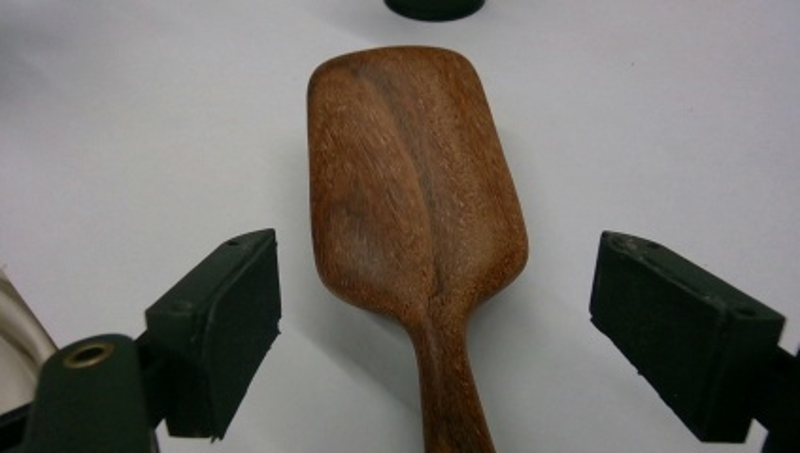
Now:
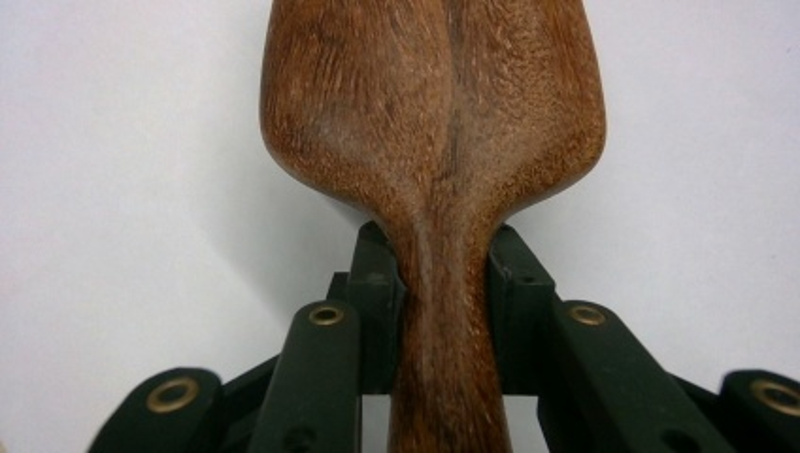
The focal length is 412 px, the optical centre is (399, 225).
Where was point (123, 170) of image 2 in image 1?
hidden
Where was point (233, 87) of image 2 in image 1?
[280, 201]
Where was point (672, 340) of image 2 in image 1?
hidden
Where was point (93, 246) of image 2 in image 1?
hidden
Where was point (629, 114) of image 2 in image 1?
[577, 177]
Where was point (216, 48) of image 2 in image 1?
[264, 174]
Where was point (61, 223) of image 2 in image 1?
hidden
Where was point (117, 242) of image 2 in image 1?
hidden
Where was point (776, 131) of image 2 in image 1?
[693, 173]
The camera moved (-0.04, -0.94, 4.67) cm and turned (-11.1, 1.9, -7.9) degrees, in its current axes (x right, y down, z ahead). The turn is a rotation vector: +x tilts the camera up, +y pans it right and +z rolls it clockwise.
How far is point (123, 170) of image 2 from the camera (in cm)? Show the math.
Match in image 1: hidden, so can't triangulate
Depth by eye ≈ 13.4 cm
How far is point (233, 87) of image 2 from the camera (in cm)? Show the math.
Match in image 1: (280, 201)
Lens distortion: small
Without the rotation = (280, 201) rotated by (11.1, -1.9, 7.9) degrees = (271, 100)
Shift in x = 271 - 233 = 38 px
Pixels from centre = 271 - 399 = -128 px
Depth = (focal length × move right - pixels from centre × move ahead) / shift = (412 × (-0.04) - (-128) × 4.67) / 38 = (-16.48 - (-597.76)) / 38 = 581.28 / 38 = 15.3 cm
